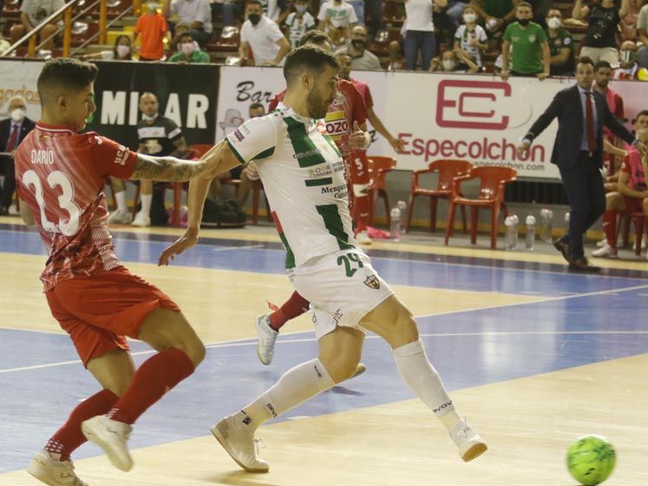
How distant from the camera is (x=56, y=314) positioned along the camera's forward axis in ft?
20.6

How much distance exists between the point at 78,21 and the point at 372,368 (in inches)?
820

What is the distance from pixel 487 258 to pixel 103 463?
512 inches

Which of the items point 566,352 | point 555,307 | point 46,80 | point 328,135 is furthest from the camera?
point 555,307

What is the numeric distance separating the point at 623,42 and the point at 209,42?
25.4ft

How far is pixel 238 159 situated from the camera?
22.0ft

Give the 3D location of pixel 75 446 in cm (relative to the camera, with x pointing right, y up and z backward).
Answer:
(-110, -90, -616)

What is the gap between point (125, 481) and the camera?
6340mm

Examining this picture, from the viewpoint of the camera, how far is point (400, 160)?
74.1 ft

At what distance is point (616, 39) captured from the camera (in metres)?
22.6

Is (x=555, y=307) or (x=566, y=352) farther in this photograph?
(x=555, y=307)

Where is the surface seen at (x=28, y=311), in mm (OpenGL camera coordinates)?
(-2624, -604, -12375)

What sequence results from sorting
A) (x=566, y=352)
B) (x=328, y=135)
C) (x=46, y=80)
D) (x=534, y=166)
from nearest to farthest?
(x=46, y=80), (x=328, y=135), (x=566, y=352), (x=534, y=166)

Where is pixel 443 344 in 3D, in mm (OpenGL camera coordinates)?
(962, -819, -11257)

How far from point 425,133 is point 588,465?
52.8 ft

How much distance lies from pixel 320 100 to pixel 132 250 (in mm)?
11492

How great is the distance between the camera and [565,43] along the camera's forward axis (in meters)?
22.5

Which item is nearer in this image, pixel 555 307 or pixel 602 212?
pixel 555 307

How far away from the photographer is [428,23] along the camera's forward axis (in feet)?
77.2

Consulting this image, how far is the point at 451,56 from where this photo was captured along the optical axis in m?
22.9

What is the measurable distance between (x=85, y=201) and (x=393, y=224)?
15.3 meters

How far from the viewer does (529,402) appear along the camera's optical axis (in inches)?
347

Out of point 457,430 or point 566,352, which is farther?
point 566,352
